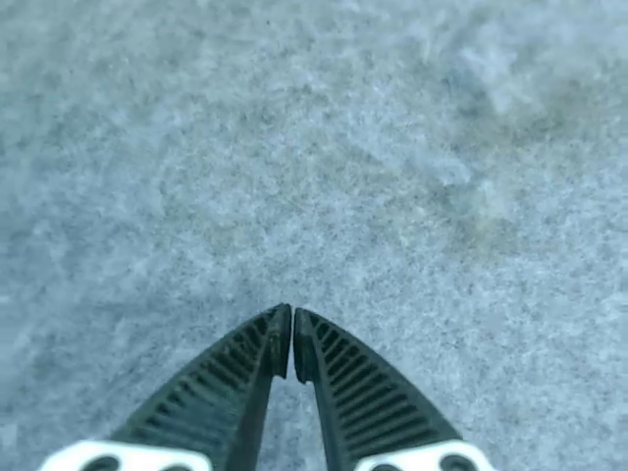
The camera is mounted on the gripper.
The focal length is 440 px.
- farther from camera (point (526, 288) vs point (334, 409)): Point (526, 288).
- farthest of point (443, 308) and point (337, 423): Point (443, 308).
- point (266, 247) depth value: 14.9 cm.
- point (59, 288) range from camera: 14.9 cm.
- dist point (59, 288) to point (334, 409): 11.0 cm.
